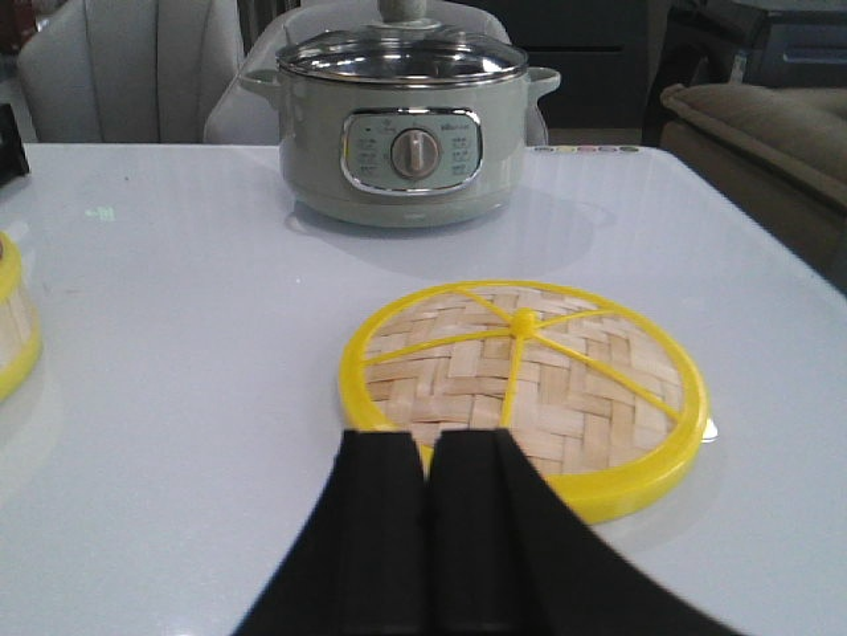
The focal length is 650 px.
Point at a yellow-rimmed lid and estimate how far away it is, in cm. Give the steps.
Position in the image: (598, 396)
Edges: (364, 324), (698, 447)
Size in pixels = √((698 - 364)² + (447 - 324)²) = 356 px
Real size ≈ 21.4 cm
Depth = focal length × real size / size in pixels = 650 × 21.4 / 356 = 39.1 cm
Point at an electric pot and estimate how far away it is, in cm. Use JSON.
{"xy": [404, 109], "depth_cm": 53.6}
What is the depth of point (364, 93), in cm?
53.2
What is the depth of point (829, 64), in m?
1.647
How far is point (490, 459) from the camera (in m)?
0.103
